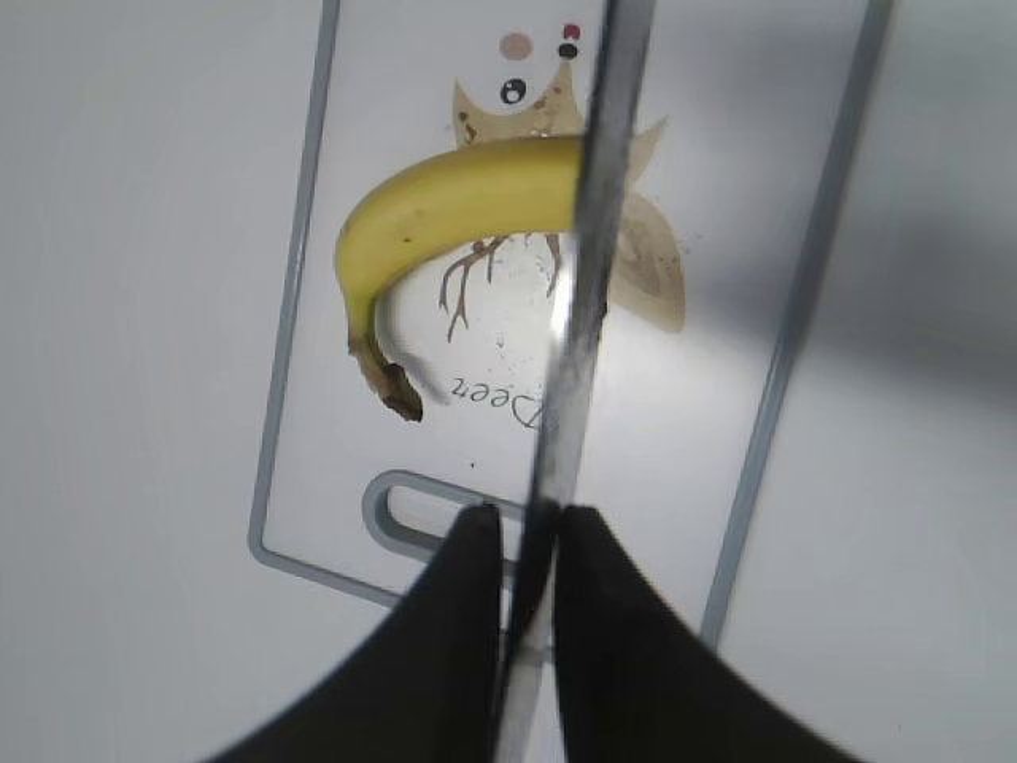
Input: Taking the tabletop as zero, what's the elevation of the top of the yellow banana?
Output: 0.038 m
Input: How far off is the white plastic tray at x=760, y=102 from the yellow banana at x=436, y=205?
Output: 0.129 m
